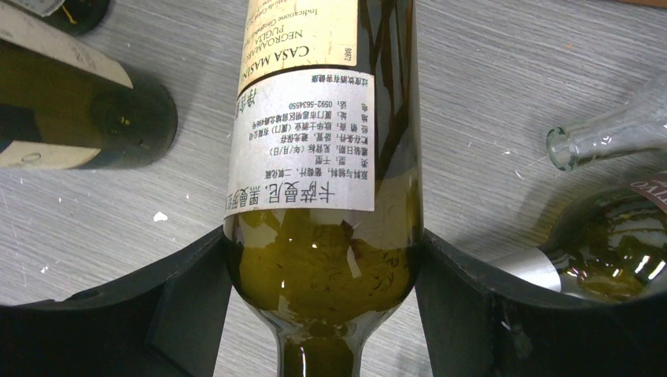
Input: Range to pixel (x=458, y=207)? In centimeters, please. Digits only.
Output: 23.9
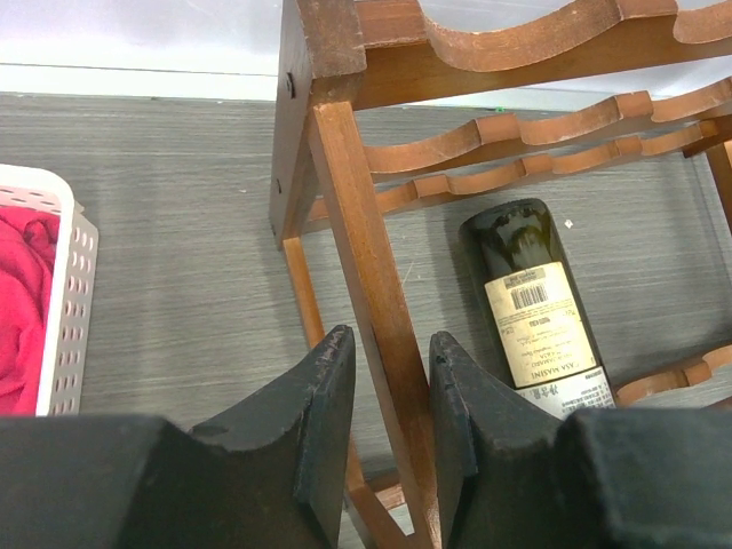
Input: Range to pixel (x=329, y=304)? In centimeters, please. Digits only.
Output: 38.6
